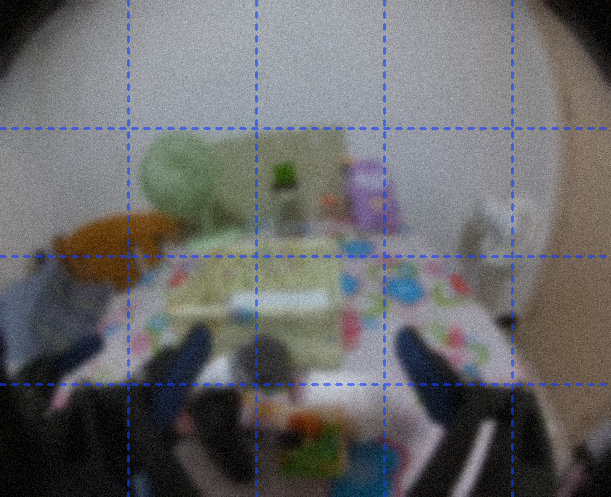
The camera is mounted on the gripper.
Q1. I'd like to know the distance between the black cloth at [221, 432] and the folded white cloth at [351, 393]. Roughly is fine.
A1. 5 in

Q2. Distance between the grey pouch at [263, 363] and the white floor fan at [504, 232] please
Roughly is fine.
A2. 30 in

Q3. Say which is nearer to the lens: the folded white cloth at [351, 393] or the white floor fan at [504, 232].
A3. The folded white cloth

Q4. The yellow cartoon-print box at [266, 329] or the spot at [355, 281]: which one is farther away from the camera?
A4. The spot at [355, 281]

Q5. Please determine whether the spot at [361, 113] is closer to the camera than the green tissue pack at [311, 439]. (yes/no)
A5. No

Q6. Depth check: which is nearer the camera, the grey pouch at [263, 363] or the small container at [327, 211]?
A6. The grey pouch

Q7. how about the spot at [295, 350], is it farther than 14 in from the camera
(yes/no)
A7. No

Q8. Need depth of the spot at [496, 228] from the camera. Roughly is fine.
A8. 21 in

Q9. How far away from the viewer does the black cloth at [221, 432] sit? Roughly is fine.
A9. 6 in

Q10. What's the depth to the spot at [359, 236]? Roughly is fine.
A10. 22 in

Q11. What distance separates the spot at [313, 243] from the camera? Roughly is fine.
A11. 13 in

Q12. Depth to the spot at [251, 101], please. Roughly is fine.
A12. 22 in

